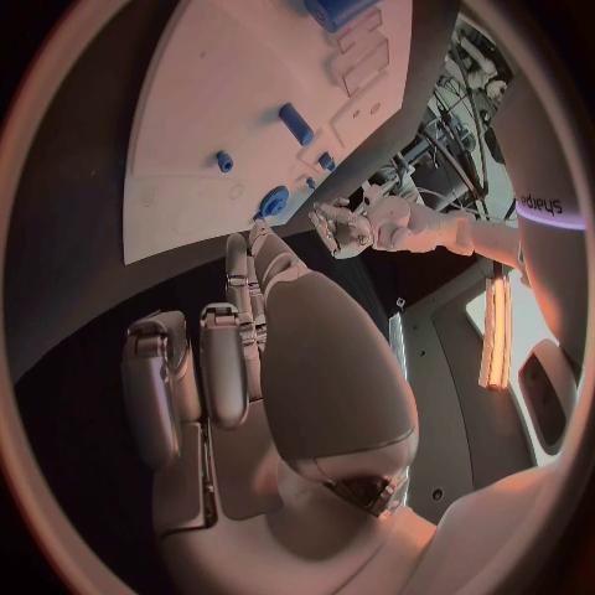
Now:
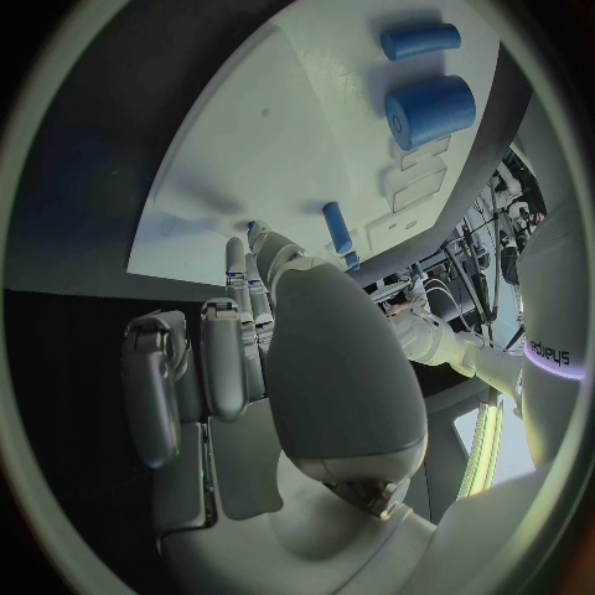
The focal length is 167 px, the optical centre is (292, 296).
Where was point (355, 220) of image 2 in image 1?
[316, 117]
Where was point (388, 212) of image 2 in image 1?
[347, 100]
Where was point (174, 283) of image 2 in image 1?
[169, 254]
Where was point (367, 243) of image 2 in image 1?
[337, 140]
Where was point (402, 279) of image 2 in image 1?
[389, 178]
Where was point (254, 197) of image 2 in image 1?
[215, 129]
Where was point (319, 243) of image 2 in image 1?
[290, 155]
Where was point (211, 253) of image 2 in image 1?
[193, 204]
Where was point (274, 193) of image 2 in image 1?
[232, 118]
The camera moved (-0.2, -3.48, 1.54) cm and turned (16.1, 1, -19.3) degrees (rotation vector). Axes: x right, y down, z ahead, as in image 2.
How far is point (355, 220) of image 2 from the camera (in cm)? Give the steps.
Same point in image 1: (316, 117)
Lens distortion: too large to triangulate
Depth ≈ 19.9 cm
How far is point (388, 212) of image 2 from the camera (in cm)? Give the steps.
Same point in image 1: (347, 100)
Lens distortion: too large to triangulate
Depth ≈ 20.2 cm
